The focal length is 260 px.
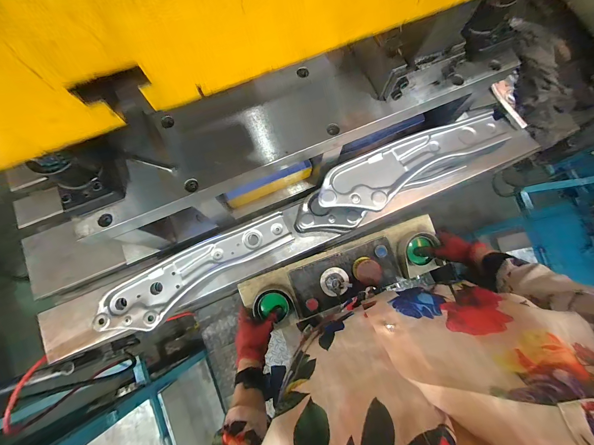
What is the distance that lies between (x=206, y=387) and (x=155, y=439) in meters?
0.541

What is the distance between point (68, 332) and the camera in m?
0.578

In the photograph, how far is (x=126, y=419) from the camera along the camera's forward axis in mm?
806

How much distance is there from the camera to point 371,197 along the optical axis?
509 millimetres

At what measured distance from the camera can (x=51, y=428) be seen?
1.056m

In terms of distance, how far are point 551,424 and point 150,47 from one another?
31.0 centimetres

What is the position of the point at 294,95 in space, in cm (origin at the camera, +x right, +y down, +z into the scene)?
(-0.4, -23.1, 47.9)

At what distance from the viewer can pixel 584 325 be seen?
0.224m

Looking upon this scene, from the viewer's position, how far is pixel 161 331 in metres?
1.668

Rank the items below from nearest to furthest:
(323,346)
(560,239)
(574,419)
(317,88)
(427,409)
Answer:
(574,419) < (427,409) < (323,346) < (317,88) < (560,239)

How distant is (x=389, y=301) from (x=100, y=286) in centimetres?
68.2

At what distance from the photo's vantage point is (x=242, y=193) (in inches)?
22.76

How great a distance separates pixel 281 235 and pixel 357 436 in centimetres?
42.2

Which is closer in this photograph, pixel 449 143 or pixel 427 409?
pixel 427 409

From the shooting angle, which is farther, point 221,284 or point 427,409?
point 221,284

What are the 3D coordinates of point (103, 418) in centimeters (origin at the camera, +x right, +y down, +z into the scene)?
(-46.4, 46.9, 62.9)

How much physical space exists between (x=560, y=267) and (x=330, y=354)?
116.0 centimetres

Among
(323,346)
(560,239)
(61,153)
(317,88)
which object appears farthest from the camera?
(560,239)

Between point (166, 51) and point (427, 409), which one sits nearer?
point (166, 51)

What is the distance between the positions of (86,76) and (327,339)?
29.6 cm

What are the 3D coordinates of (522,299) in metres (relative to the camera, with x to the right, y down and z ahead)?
(0.235, 0.080, 0.274)

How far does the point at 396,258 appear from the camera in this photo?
654 millimetres

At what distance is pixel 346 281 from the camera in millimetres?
627
